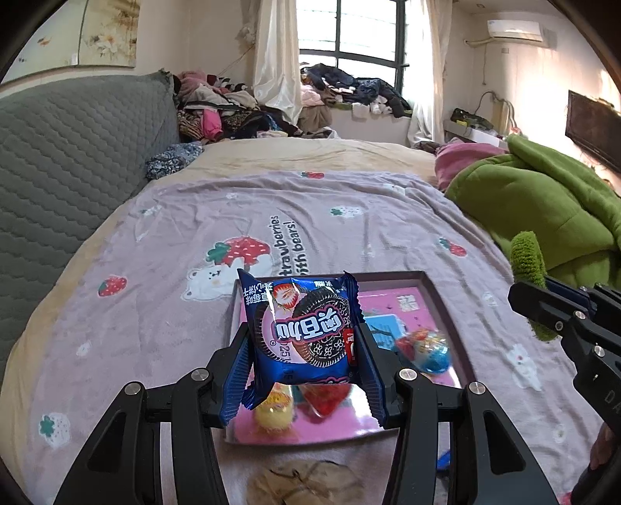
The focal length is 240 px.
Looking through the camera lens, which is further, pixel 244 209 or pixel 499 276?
pixel 244 209

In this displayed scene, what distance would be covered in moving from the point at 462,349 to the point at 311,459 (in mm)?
231

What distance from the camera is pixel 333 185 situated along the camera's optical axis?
657mm

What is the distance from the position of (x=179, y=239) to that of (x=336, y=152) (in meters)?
0.862

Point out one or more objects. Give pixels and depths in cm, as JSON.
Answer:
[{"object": "shallow box", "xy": [439, 299], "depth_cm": 32.1}, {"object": "red wrapped sweet", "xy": [326, 400], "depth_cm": 21.1}, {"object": "pale purple blanket", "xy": [349, 218], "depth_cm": 52.6}, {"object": "blue cookie packet", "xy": [305, 334], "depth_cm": 10.2}]

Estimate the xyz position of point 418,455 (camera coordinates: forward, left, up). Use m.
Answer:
(0.042, -0.028, -0.048)

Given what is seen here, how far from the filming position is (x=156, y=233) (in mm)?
467

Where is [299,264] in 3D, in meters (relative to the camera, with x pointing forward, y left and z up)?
(0.408, 0.013, 0.003)

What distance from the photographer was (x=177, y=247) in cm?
43.0

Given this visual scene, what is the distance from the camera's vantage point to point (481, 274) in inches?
15.64

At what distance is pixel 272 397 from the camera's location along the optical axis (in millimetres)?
218

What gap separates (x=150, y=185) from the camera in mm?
785

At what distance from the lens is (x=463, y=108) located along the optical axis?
205.4cm

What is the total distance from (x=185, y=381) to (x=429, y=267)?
0.440 meters

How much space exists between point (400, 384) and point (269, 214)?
19.56 inches

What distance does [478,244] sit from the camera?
452mm

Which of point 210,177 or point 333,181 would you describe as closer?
point 333,181

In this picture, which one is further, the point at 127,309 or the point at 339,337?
the point at 127,309
